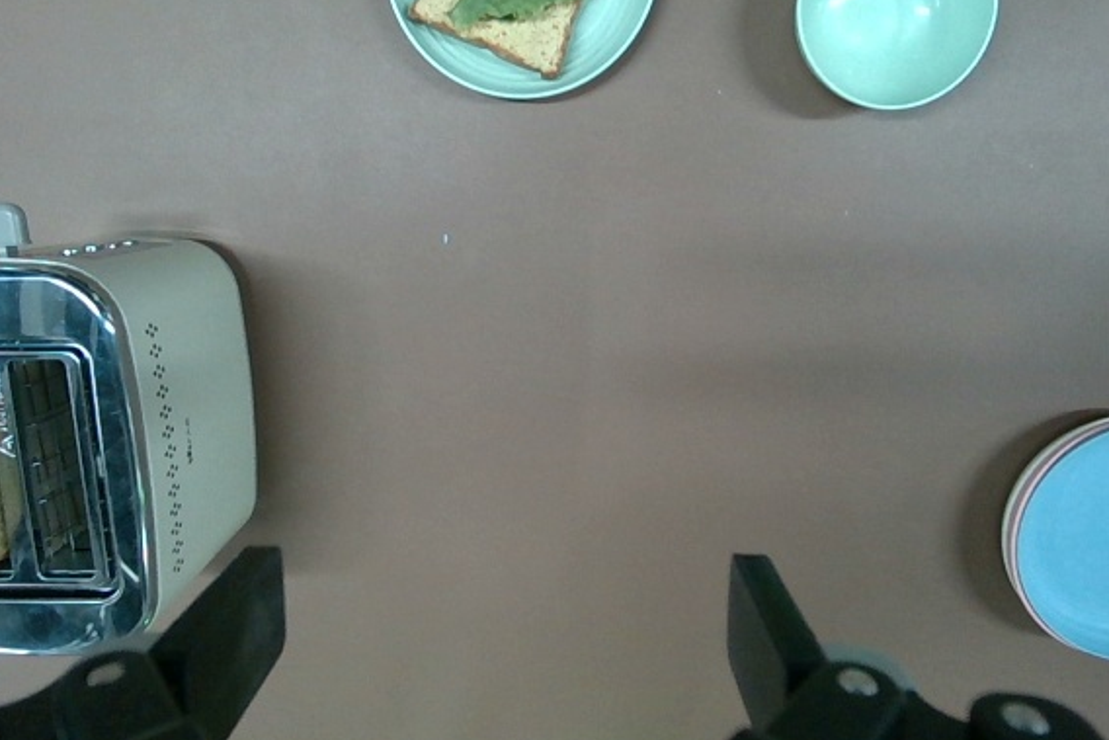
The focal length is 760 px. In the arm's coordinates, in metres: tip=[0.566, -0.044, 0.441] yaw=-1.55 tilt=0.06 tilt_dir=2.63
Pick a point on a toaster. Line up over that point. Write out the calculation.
Toaster: at (104, 350)
Spot straight below the gripper: (558, 311)
Offset right in the picture: about -0.258 m
Offset up in the picture: about 0.006 m, ignoring height (the point only appears below the landing spot because of the viewpoint)
Picture right, in the arm's axes = (cos(yaw), sin(yaw)) = (cos(-1.55), sin(-1.55)) = (0.021, -1.000)
Picture up, in the arm's axes = (-sin(yaw), cos(yaw)) = (1.000, 0.021)
Move = offset right * picture right + offset up * picture up = -0.258 * (0.021, -1.000) + 0.006 * (1.000, 0.021) = (0.001, 0.258) m
Goal = tip + move = (0.566, -0.044) + (0.001, 0.258) = (0.567, 0.214) m
Distance to move = sqrt(0.001^2 + 0.258^2) = 0.258 m
Lined up already (within 0.02 m)? 0.258 >= 0.02, so no
